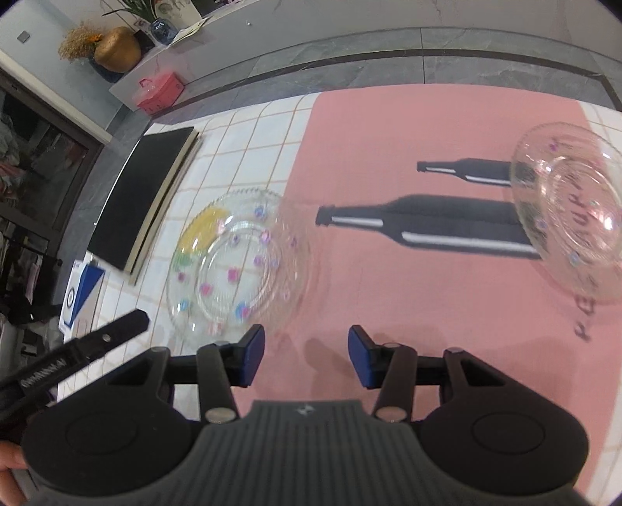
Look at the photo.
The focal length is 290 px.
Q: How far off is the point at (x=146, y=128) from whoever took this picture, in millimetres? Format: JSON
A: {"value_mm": 1454}
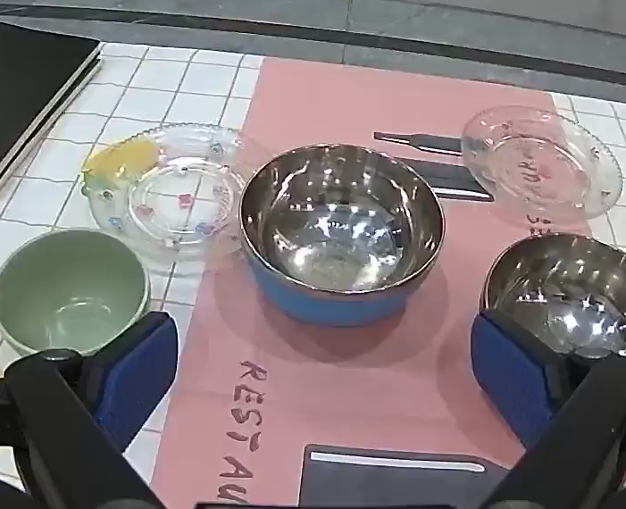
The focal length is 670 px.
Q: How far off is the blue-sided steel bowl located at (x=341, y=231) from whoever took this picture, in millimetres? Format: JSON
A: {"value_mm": 445}
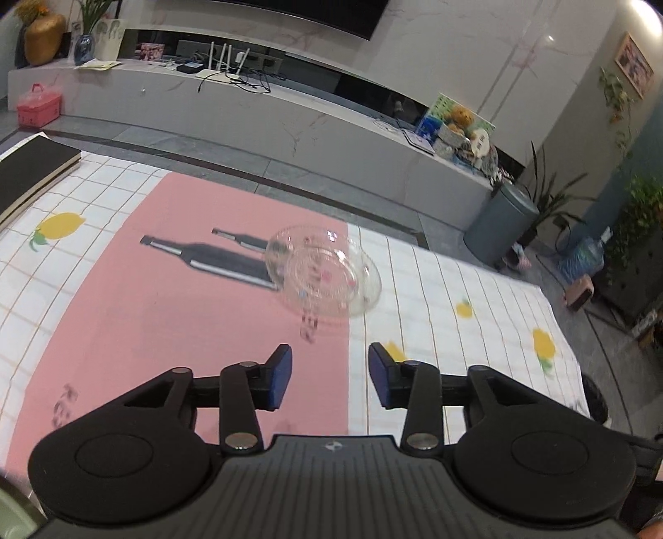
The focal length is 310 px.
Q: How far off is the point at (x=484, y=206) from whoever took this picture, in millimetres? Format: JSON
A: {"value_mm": 1515}
